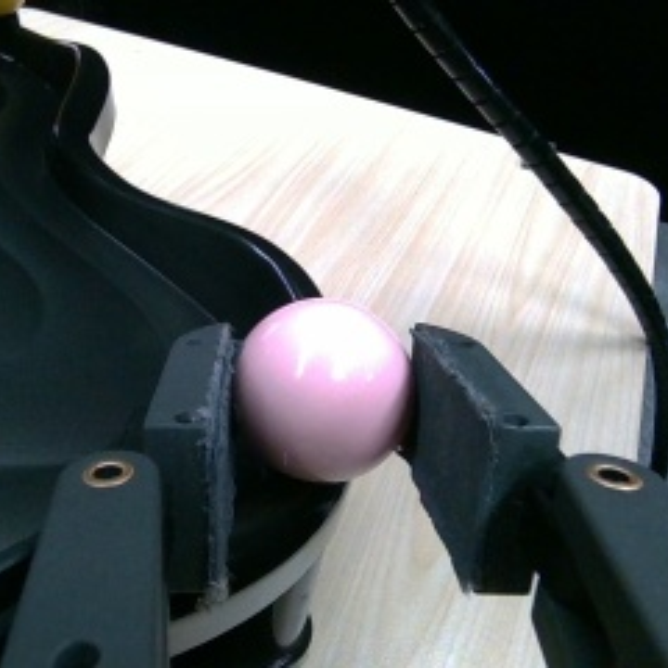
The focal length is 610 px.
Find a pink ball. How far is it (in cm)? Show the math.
Pixel: (321, 382)
Edges: (237, 389), (410, 389)
Span in pixels = 410 - 237 = 173 px
True span ~ 2.7 cm
Distance from the camera = focal length * true span / span in pixels = 610 * 2.7 / 173 = 9.5 cm
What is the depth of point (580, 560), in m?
0.060
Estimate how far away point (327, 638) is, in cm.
20.1
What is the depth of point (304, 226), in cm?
36.2
